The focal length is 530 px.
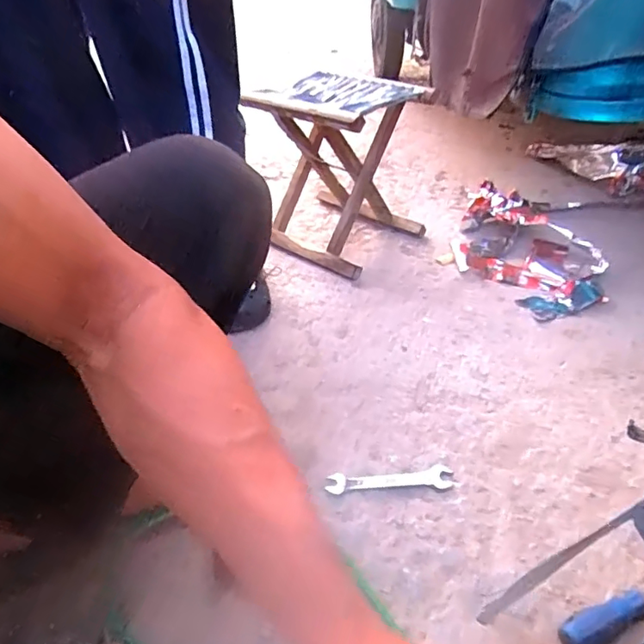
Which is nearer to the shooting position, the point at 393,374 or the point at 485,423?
the point at 485,423

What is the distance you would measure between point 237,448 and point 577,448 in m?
0.563

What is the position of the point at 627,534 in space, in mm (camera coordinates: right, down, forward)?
(346, 241, 603)

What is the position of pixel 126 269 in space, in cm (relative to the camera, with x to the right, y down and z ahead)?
(-10.8, -2.9, 29.5)

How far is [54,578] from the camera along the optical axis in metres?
0.556

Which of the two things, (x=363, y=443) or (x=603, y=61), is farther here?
(x=603, y=61)

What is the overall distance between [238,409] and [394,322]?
2.177 feet

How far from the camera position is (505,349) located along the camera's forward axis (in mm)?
858

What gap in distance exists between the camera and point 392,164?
1.551 metres

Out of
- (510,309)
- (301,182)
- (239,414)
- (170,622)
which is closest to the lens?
(239,414)

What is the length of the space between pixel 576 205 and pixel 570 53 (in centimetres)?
45.2

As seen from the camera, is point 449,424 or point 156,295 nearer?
point 156,295

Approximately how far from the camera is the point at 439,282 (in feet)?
3.367

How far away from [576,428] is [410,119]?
4.569ft

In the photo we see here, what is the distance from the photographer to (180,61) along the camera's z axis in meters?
0.745

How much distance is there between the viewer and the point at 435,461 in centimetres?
68.2

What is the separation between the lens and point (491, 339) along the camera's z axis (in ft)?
2.895

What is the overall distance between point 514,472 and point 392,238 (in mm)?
626

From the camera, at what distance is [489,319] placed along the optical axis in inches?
36.46

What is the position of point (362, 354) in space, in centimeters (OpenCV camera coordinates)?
(6.5, 5.2, 86.1)

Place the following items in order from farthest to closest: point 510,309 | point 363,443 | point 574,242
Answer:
point 574,242, point 510,309, point 363,443

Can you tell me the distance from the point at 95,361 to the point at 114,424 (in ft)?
0.130

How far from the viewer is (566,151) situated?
55.70 inches
